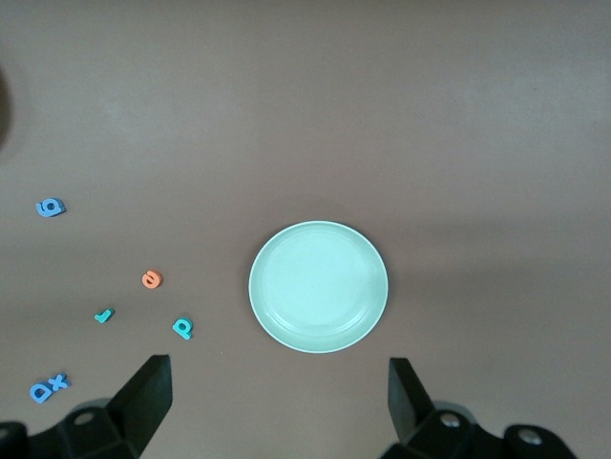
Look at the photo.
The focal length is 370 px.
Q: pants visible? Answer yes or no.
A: No
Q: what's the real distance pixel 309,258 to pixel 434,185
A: Approximately 207 mm
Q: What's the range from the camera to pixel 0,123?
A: Approximately 511 mm
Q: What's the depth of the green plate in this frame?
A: Approximately 549 mm
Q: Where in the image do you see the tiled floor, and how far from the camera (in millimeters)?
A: Not in the image
